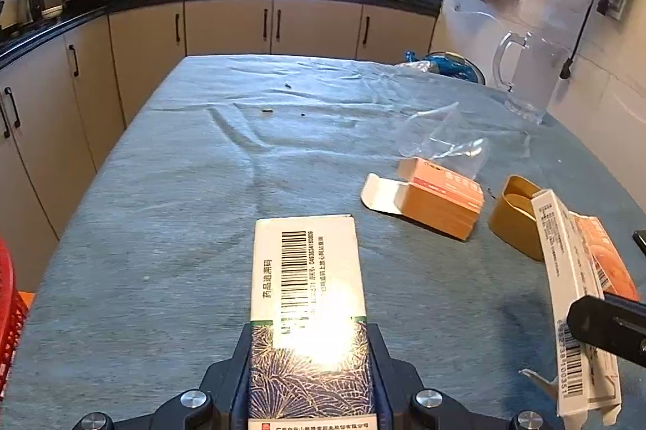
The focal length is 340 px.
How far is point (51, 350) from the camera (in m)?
0.138
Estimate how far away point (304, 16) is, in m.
1.172
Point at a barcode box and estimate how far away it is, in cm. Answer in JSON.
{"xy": [309, 360], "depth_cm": 9.1}
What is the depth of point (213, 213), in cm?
22.6
